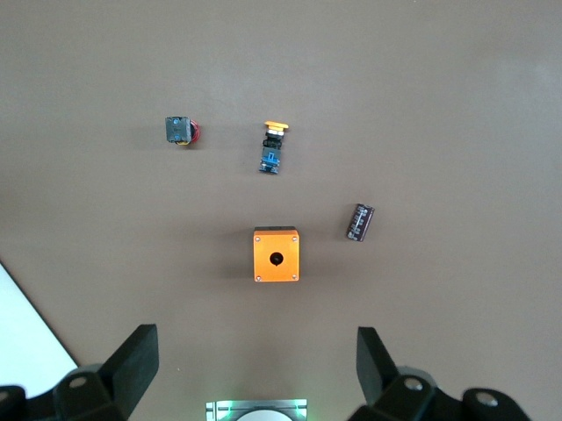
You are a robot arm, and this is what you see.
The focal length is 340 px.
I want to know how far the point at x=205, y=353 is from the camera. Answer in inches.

25.2

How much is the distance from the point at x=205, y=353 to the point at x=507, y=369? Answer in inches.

23.8

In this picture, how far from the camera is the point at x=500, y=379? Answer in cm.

68.3

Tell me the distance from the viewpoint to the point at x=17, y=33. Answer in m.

0.519

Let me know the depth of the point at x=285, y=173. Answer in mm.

582

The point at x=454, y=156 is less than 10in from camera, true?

No

